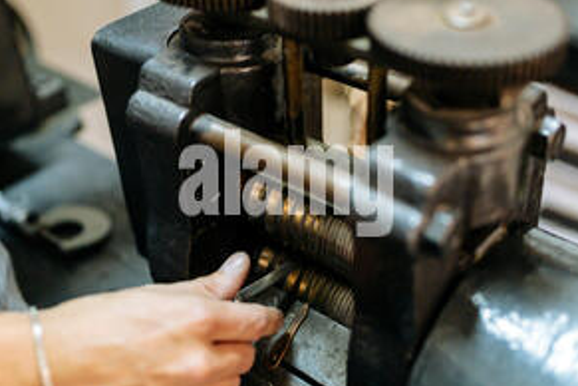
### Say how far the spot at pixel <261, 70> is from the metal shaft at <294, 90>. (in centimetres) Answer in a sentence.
distance from the spot at pixel <261, 70> to the metal shaft at <294, 90> is roughly 1.9cm

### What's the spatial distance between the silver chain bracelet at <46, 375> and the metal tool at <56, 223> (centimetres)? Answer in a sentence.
The segment joining the silver chain bracelet at <46, 375> and the metal tool at <56, 223> has a length of 28.9cm.

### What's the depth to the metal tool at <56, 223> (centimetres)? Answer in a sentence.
The metal tool at <56, 223> lies at roughly 80.1cm from the camera.

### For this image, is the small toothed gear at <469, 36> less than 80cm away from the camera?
Yes.

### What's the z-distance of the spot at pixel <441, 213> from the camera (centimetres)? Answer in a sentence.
In camera coordinates, the spot at pixel <441, 213> has a depth of 48.4cm.

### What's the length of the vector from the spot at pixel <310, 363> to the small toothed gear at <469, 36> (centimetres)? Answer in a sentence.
The distance separating the spot at pixel <310, 363> and the small toothed gear at <469, 36> is roughly 20.1cm.

